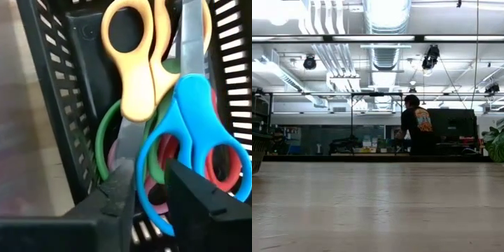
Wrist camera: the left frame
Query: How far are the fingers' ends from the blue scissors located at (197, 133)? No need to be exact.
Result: 3 centimetres
